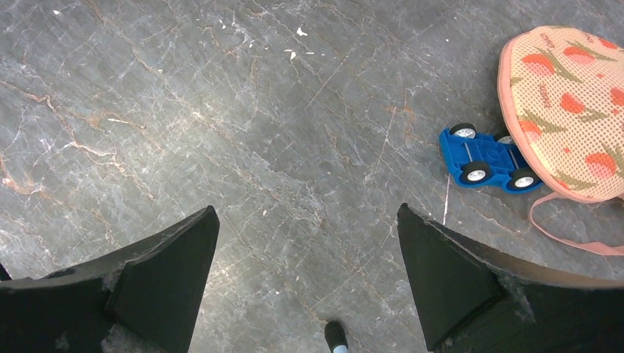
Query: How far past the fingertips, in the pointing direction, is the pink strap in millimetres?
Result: 79
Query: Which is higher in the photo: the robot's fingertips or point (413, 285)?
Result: the robot's fingertips
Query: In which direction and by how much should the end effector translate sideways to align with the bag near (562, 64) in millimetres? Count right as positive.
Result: +236
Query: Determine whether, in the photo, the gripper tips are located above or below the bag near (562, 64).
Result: below
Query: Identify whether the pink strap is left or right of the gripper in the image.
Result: right
